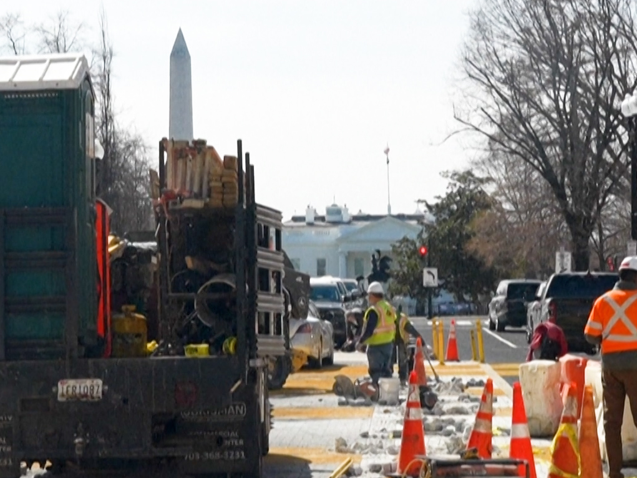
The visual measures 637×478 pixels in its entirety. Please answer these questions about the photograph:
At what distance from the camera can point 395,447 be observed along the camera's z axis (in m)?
16.5

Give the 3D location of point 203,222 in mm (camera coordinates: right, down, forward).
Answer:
(-967, -139, 13658)

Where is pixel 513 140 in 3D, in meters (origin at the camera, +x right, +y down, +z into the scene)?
(6.98, -3.54, 57.45)

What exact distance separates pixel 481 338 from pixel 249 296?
2605cm

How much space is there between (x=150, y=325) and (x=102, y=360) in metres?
1.93

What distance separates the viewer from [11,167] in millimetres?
12364

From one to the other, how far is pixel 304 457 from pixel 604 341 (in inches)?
176

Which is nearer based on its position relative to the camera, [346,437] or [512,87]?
[346,437]

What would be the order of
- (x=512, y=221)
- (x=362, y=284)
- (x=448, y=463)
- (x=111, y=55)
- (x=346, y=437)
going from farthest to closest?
(x=512, y=221) → (x=111, y=55) → (x=362, y=284) → (x=346, y=437) → (x=448, y=463)

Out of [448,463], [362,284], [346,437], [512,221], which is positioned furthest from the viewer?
[512,221]

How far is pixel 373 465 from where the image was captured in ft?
48.3

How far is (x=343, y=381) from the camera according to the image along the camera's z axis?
23977 mm

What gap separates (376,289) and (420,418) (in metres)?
9.15

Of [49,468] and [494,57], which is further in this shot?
[494,57]

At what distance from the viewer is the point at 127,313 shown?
1357 cm

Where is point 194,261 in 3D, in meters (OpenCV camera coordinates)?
(-1.02, 0.18, 13.47)

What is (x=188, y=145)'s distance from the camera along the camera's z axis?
13298 millimetres

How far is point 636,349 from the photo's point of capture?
12632 millimetres

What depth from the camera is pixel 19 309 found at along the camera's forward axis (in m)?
12.2

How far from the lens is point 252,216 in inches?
491

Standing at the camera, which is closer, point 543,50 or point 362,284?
point 362,284

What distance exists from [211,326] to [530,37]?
1745 inches

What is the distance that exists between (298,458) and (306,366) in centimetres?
1709
